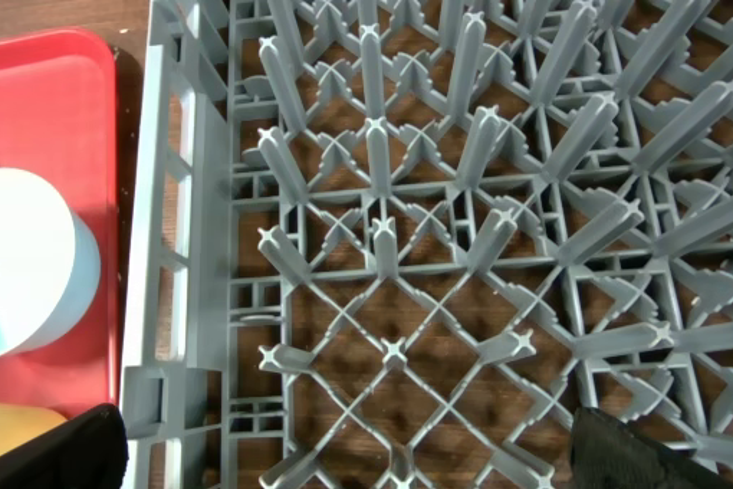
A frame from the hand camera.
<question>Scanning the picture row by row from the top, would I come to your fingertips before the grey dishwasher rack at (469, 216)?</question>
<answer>no</answer>
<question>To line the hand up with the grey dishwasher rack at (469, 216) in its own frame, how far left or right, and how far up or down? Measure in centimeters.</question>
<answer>7.2 cm right / 2.3 cm down</answer>
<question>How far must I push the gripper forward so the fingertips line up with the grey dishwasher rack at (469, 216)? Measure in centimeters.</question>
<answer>19.5 cm</answer>
